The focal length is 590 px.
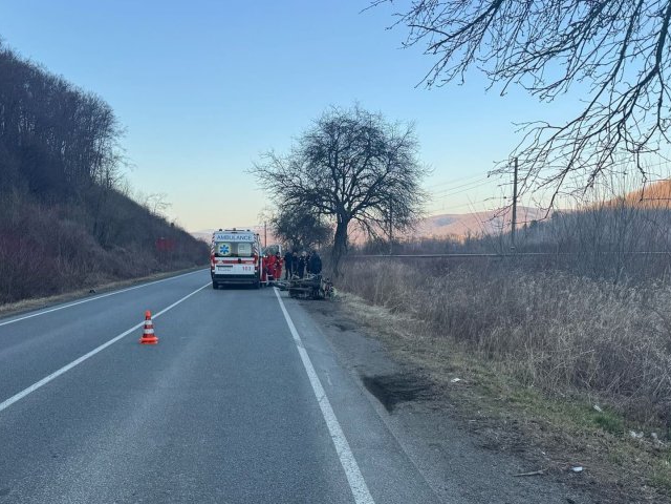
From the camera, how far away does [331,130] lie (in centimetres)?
3509

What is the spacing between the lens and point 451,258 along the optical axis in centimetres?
2459

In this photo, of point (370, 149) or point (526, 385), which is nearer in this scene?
point (526, 385)

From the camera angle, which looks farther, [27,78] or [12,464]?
[27,78]

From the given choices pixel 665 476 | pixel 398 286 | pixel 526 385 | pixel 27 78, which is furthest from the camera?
pixel 27 78

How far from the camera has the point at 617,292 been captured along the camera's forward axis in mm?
11617

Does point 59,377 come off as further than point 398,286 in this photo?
No

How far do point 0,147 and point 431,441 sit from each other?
44.8 meters

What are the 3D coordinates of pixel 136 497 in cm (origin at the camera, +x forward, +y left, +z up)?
(431, 145, -178)

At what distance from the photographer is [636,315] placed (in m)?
9.31

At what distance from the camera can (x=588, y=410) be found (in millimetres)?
6773

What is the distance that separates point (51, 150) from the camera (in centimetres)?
5175

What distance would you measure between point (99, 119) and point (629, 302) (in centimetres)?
5885

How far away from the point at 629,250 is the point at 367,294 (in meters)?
11.5

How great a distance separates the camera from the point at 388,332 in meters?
13.7

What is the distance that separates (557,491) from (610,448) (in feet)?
4.25

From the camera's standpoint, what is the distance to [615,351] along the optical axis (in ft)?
26.5

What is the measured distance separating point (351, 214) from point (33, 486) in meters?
31.5

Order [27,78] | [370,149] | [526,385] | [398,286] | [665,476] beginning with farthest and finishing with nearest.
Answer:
1. [27,78]
2. [370,149]
3. [398,286]
4. [526,385]
5. [665,476]

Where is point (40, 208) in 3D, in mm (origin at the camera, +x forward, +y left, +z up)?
(37782, 18830, 2777)

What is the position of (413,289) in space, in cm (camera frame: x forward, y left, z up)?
(1966, -259, -124)

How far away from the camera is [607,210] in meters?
13.5

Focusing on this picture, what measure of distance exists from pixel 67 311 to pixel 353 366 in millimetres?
12687
